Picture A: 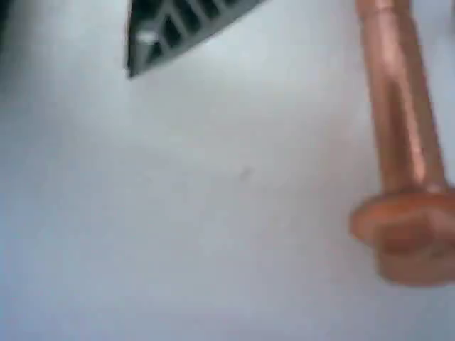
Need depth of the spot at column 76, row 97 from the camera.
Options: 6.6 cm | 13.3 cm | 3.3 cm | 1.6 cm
13.3 cm
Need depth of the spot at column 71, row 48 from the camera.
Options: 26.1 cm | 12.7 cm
12.7 cm
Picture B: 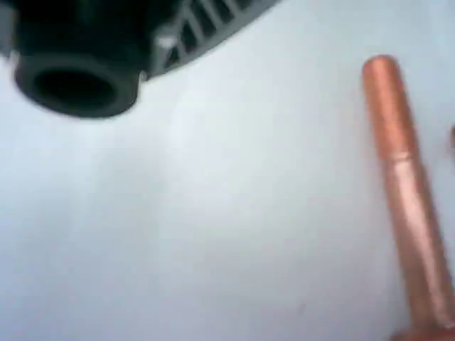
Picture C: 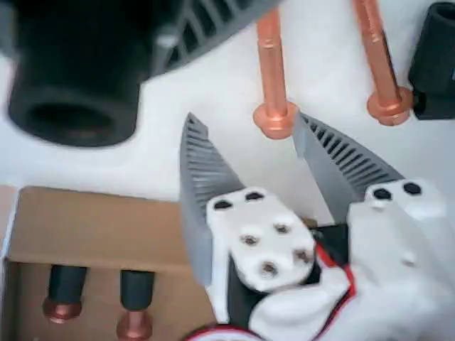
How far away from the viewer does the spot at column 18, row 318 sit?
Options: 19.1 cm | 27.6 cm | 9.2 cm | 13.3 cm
27.6 cm
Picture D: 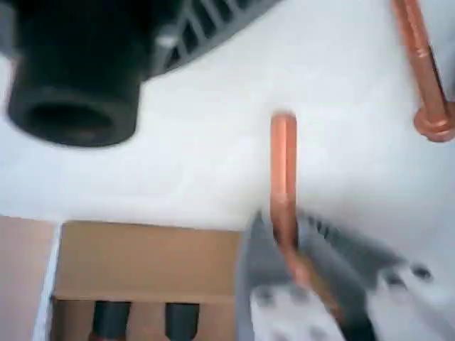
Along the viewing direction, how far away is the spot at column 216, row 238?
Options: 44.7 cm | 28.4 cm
28.4 cm
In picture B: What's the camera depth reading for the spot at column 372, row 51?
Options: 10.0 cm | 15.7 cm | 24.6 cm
15.7 cm
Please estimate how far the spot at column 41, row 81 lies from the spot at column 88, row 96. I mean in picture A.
1.9 cm
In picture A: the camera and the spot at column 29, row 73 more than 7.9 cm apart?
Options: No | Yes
Yes
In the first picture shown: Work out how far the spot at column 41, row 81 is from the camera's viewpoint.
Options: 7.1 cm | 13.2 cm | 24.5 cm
13.2 cm
